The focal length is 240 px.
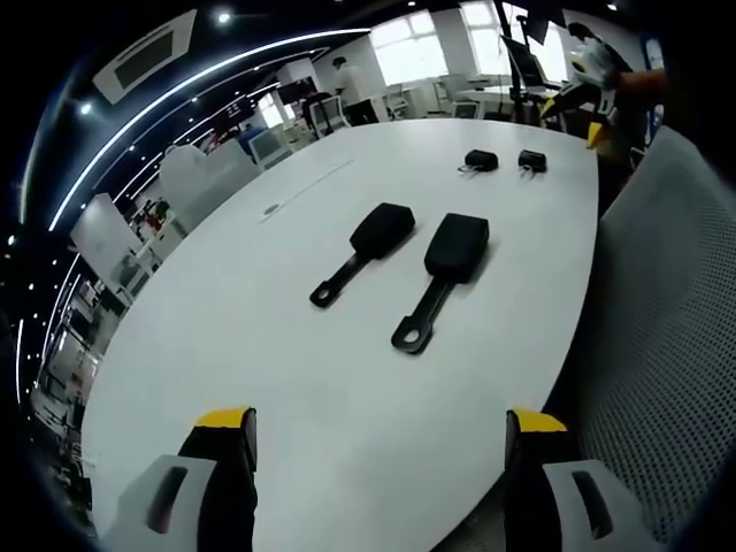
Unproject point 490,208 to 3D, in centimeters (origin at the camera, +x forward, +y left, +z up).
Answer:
(28.7, -14.8, 11.3)

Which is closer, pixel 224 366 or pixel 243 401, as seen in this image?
pixel 243 401

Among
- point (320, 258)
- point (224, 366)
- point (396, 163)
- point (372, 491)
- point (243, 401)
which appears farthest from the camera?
point (396, 163)

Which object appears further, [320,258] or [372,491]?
[320,258]

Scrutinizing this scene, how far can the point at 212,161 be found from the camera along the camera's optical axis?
0.834 m

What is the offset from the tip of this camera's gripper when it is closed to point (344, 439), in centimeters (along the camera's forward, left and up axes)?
(4.9, 3.1, -5.6)

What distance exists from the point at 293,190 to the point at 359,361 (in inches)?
20.25

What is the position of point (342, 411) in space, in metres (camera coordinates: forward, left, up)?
(0.181, 0.030, -0.096)

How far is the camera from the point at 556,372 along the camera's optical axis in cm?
14.6

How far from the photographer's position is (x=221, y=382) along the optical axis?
9.22 inches

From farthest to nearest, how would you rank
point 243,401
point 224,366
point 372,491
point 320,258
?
point 320,258 > point 224,366 > point 243,401 > point 372,491

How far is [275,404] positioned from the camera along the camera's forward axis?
200 millimetres

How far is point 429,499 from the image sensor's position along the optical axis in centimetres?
11.9

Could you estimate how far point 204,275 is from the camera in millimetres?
430

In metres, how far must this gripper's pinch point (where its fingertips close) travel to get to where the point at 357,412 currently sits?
0.074

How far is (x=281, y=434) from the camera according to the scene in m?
0.179

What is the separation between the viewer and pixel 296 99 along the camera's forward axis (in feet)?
8.553

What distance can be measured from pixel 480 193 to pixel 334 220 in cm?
23.1

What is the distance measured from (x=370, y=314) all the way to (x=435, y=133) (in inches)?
23.41

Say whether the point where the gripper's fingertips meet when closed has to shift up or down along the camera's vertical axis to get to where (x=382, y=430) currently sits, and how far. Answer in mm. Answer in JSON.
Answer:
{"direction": "down", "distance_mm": 44}

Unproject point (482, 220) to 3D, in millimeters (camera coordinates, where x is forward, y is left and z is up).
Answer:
(226, -106, 75)

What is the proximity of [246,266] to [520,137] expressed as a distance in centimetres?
68.3

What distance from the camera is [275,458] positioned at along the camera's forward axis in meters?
0.164

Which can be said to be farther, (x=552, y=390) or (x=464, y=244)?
(x=464, y=244)

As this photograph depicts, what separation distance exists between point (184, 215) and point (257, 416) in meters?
1.116

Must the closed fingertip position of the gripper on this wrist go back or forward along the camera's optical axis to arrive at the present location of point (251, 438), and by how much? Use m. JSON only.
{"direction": "back", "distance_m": 0.036}

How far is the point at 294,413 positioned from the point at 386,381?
3.49 inches
